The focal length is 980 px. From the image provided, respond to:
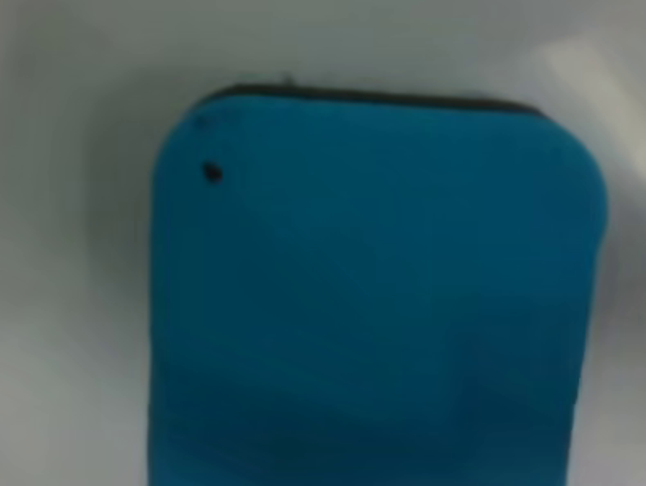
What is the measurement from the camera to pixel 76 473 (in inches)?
5.29

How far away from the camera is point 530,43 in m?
0.120

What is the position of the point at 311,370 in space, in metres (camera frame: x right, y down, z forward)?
(-0.001, 0.016, 0.122)

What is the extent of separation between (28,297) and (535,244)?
0.211ft

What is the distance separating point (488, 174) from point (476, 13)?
0.76 inches

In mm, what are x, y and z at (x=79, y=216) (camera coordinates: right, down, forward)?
(-31, -3, 124)

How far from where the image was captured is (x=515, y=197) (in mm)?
118

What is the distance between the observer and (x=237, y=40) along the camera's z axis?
0.120 m

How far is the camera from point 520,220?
0.391ft

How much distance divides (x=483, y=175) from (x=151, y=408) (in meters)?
0.050

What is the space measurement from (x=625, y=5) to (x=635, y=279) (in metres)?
0.034

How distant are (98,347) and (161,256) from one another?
2.0 centimetres

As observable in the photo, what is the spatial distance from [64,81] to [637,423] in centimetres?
8.5

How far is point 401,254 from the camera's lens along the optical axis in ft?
0.391

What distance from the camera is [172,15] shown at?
0.391ft

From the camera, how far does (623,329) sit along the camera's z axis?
0.130 metres

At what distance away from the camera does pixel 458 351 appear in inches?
4.82

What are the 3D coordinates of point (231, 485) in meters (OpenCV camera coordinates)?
(-0.012, 0.031, 0.126)
